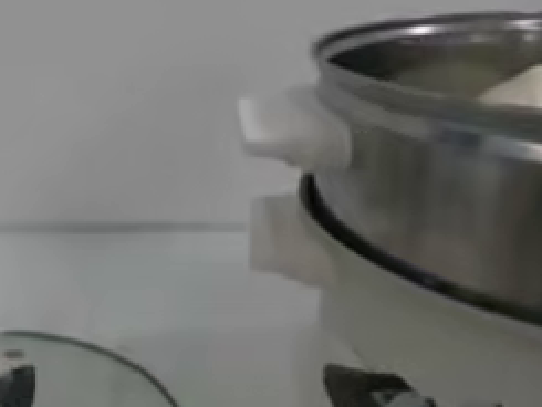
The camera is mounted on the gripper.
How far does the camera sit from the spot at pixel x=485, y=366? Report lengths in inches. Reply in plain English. From where the picture was taken, the spot at pixel x=485, y=366 is about 11.5 in away.
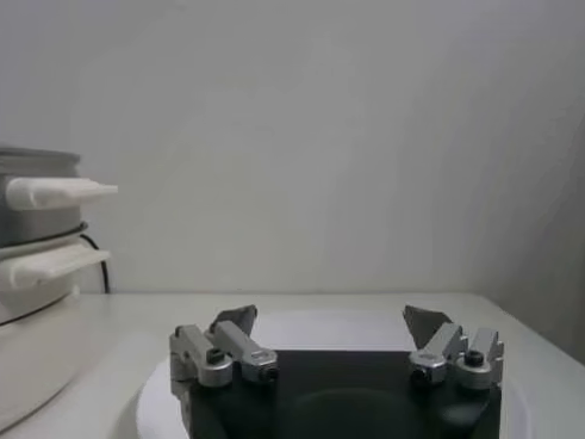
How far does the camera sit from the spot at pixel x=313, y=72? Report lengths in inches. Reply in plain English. From where the picture was taken, the spot at pixel x=313, y=72 is about 24.7 in away.
